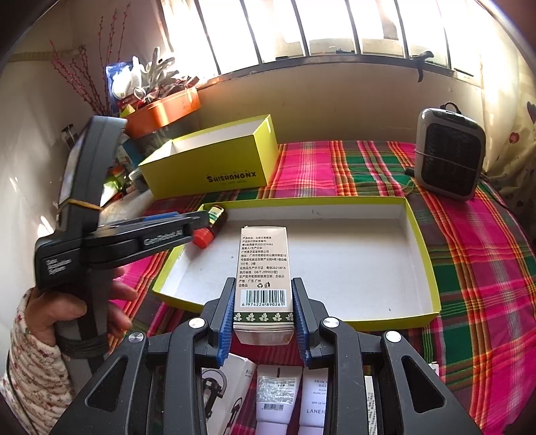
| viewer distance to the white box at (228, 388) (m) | 0.117 |
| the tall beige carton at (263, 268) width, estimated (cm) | 2.9 |
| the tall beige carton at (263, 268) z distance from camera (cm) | 11.5 |
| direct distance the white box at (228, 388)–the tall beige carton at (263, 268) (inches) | 3.9 |
